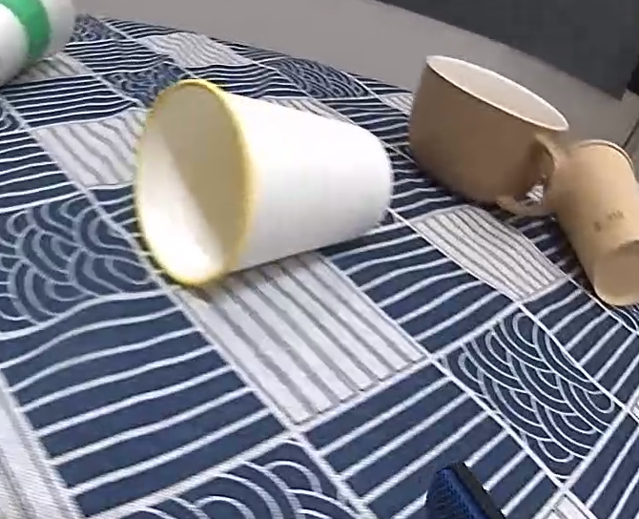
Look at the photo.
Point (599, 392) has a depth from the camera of 24.8 cm.
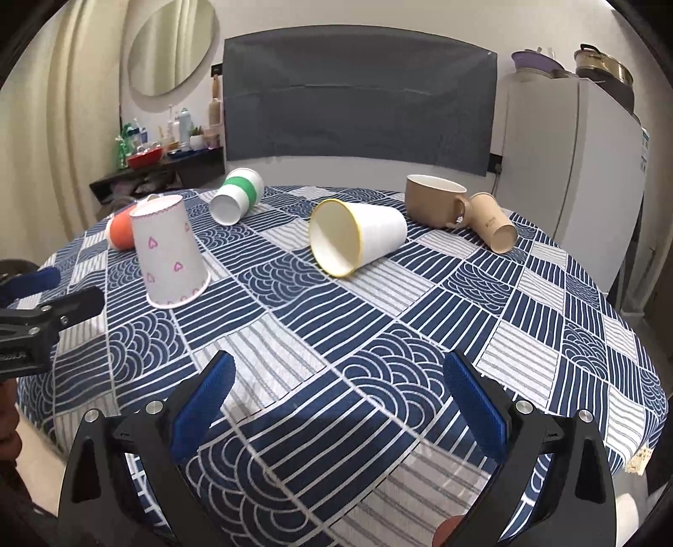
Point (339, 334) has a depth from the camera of 19.3 cm.
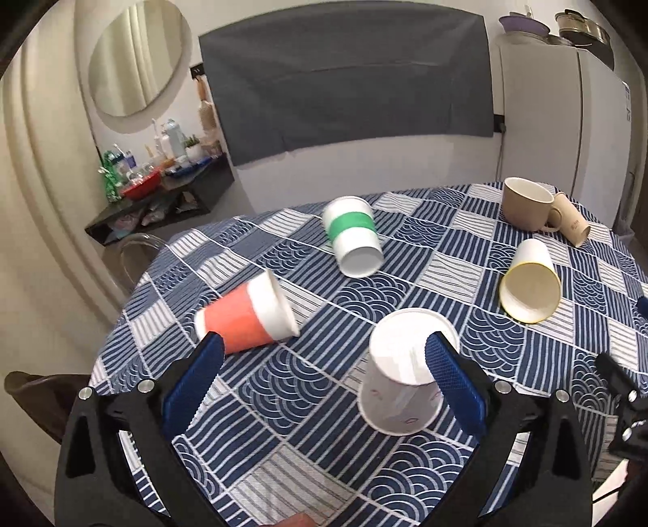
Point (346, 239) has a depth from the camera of 28.4 cm.
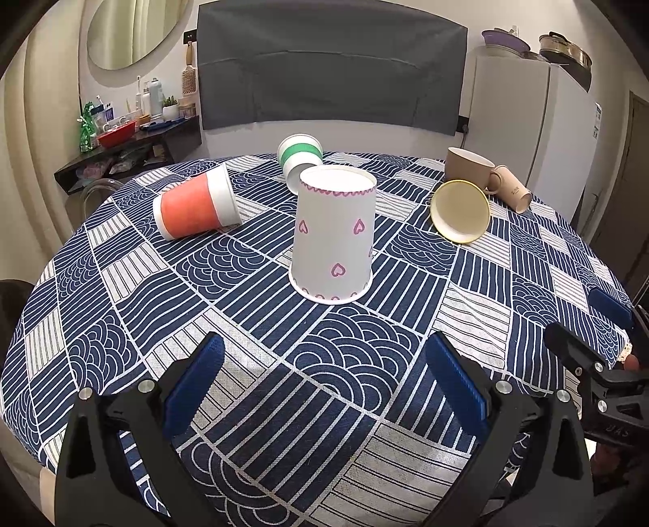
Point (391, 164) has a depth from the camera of 46.6 cm.
